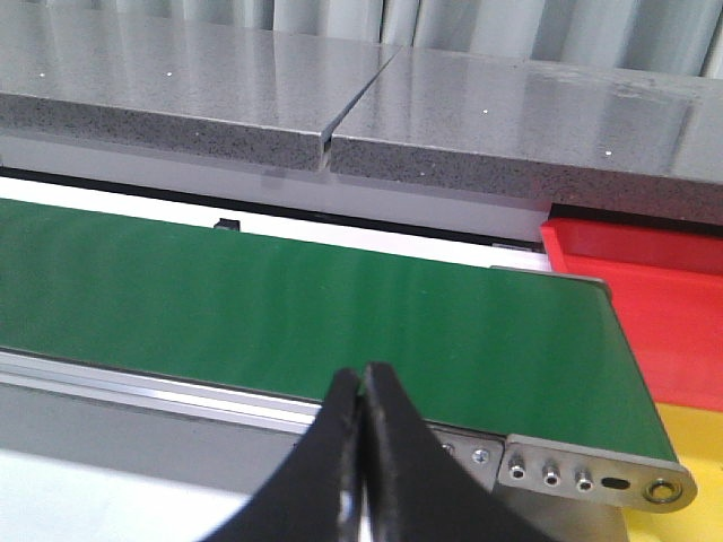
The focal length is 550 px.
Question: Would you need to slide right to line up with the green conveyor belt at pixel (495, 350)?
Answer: yes

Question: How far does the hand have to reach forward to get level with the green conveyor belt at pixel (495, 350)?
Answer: 16 cm

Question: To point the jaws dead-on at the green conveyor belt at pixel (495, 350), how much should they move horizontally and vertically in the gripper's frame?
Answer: 7 cm right, 8 cm down

